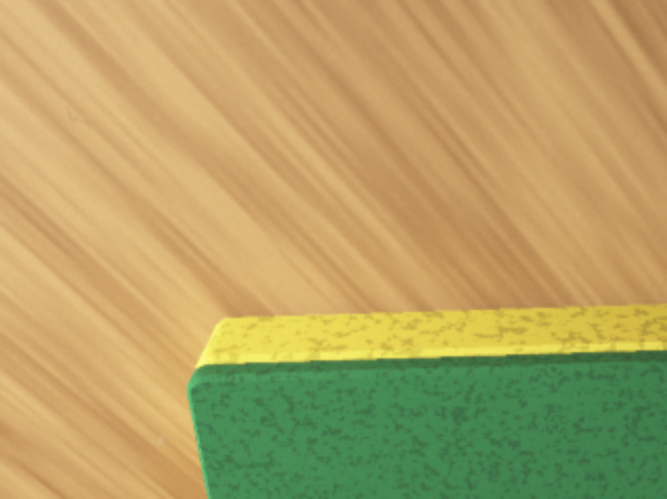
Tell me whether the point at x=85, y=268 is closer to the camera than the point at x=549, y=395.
Nope.
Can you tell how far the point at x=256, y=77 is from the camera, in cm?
15.6cm.
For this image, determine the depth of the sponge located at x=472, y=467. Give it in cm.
15.1cm.
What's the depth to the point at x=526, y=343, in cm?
15.1cm.
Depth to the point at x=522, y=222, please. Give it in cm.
16.0cm.
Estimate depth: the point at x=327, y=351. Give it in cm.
15.5cm.
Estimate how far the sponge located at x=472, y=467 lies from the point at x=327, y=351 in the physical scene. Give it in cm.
3.4cm.
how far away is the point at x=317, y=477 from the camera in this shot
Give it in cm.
15.6cm.
